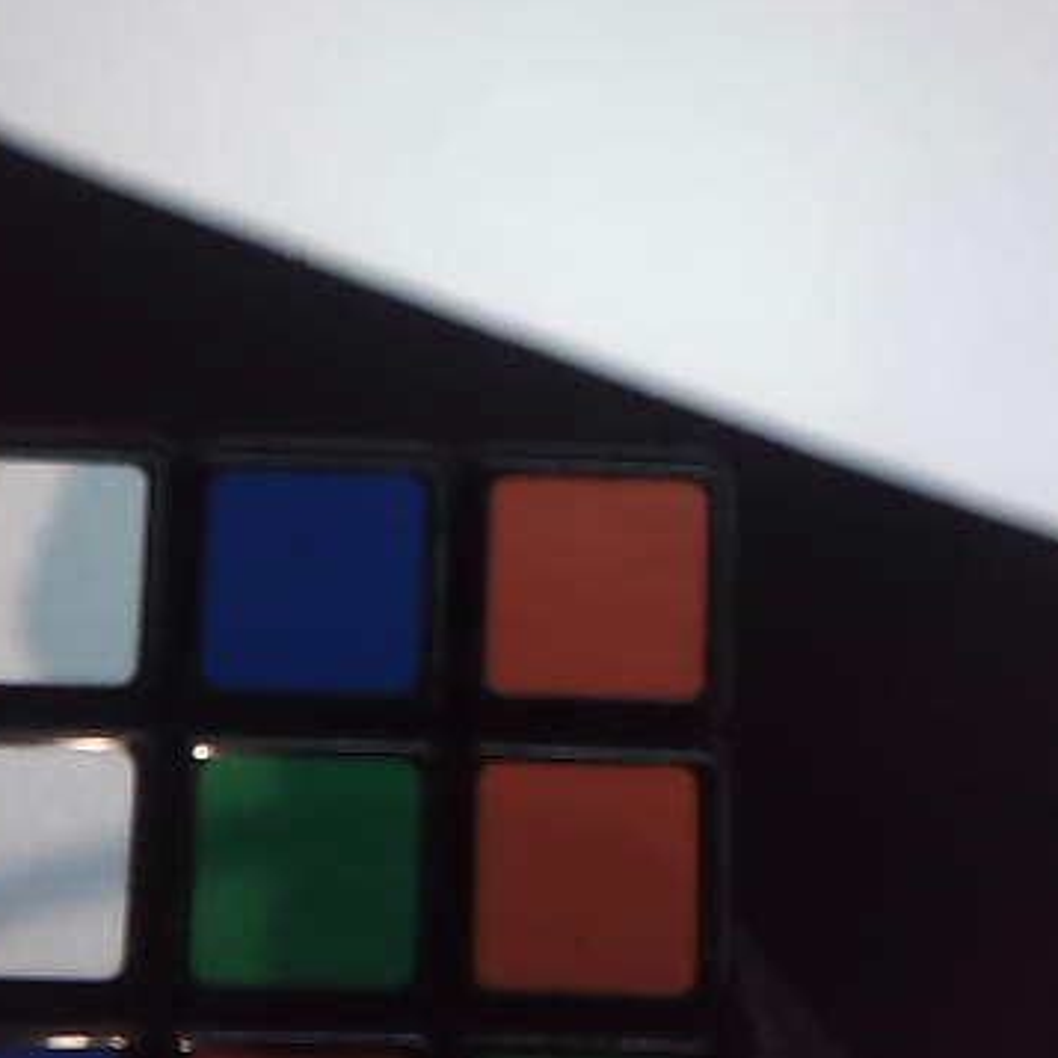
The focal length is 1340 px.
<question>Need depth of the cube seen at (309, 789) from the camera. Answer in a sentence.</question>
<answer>The cube seen at (309, 789) appears at a camera distance of 9.4 centimetres.</answer>
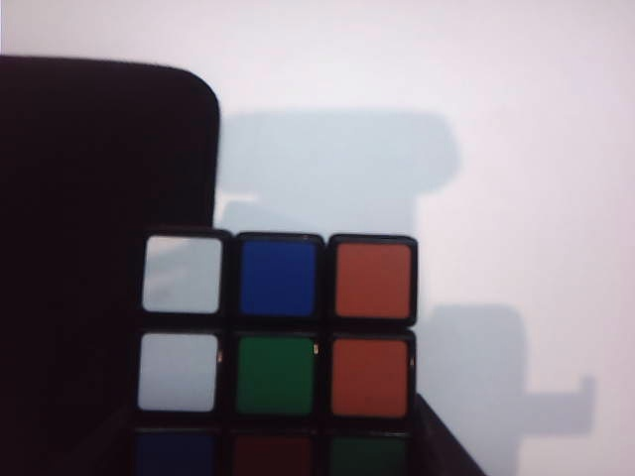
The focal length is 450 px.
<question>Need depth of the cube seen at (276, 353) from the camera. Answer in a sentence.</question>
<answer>The cube seen at (276, 353) appears at a camera distance of 9.5 centimetres.</answer>
